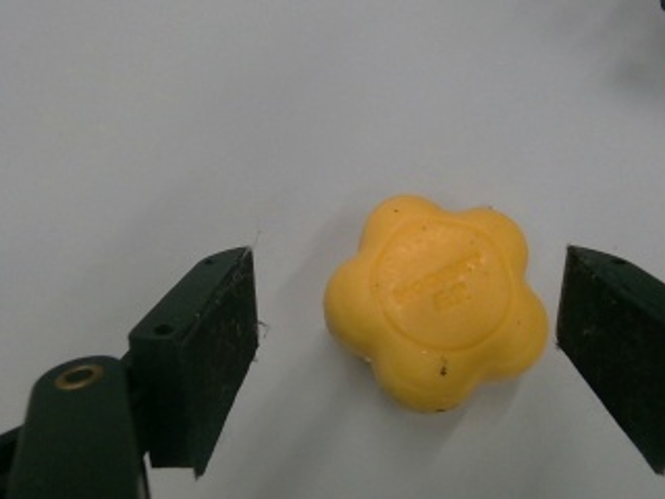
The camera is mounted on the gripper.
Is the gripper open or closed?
The gripper is open.
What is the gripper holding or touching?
Nothing, it seems
I need to know which is nearer the camera, the yellow-orange flower-shaped soap at (437, 304) or pixel (208, 394).
pixel (208, 394)
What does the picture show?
A yellow-orange, five-lobed flower-shaped object lies on a plain pale grey surface between two dark gripper fingers.
Please compute the straight-line distance between pixel (323, 441) and pixel (129, 235).
approx. 10.2 cm
